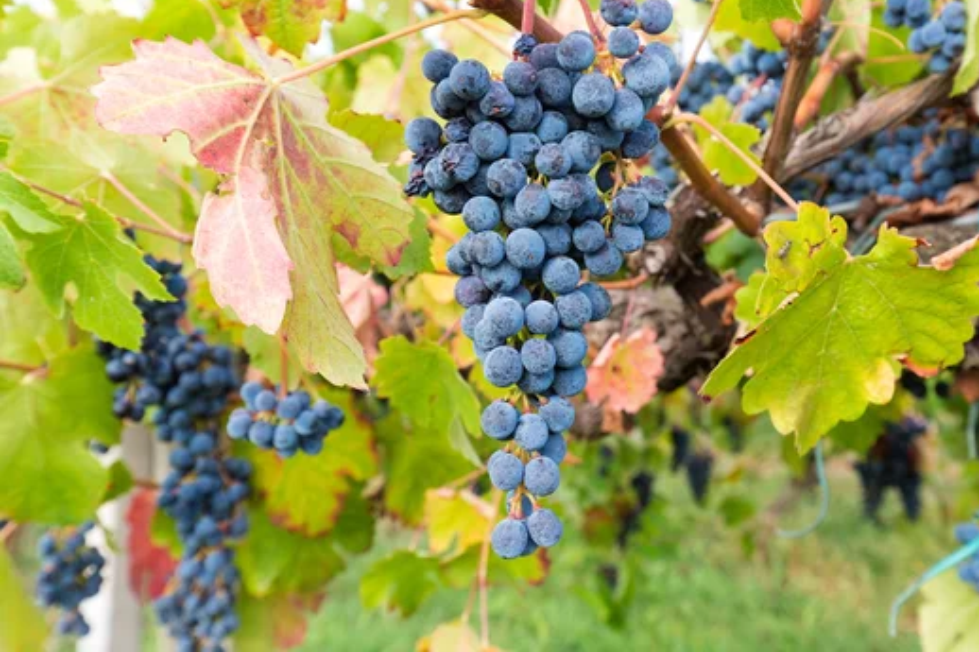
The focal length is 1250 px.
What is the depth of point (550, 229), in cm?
39.4
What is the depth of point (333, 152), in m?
0.442
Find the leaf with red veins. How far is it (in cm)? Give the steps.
Pixel: (267, 188)
Opposite edges: (165, 44), (361, 384)
Apparent size = √((361 − 165)² + (384 − 44)²) = 392 px
Physical size ≈ 13.1 cm
Distance = focal length × physical size ÷ apparent size = 1250 × 13.1 ÷ 392 = 41.8 cm
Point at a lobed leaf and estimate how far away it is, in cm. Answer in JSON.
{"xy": [849, 322], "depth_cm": 48.0}
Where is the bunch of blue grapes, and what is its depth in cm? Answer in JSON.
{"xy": [541, 218], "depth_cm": 38.5}
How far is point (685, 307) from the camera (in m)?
0.695
